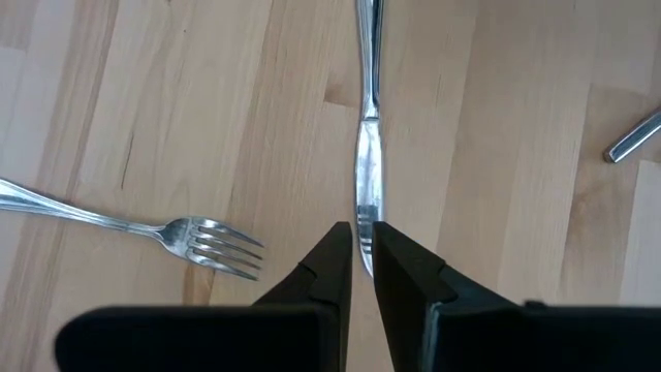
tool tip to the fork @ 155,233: 15 cm
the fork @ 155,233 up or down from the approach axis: down
